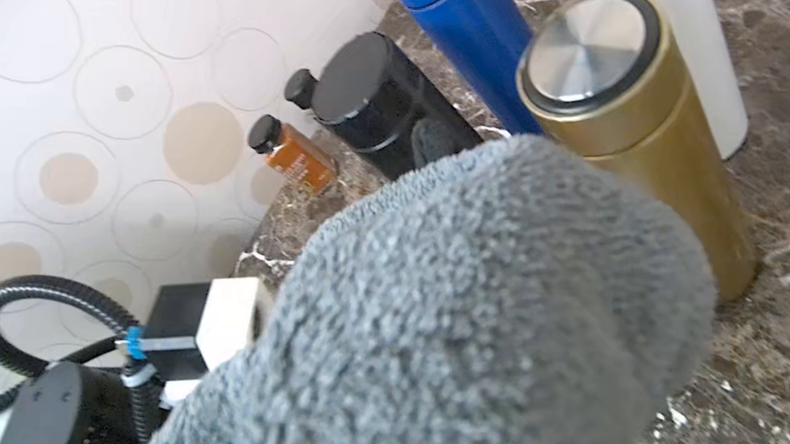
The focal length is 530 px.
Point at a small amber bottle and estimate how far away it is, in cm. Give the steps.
Pixel: (296, 158)
Edge pixels: (251, 126), (332, 181)
Size in the image = √((332 - 251)² + (181 - 126)²) = 98 px
Physical size ≈ 11.2 cm
Depth = focal length × physical size / size in the image = 530 × 11.2 / 98 = 60.6 cm
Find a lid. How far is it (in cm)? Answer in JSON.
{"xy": [593, 48], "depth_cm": 21.6}
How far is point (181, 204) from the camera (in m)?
0.714
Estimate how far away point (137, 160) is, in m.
0.666
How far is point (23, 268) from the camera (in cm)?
61.8
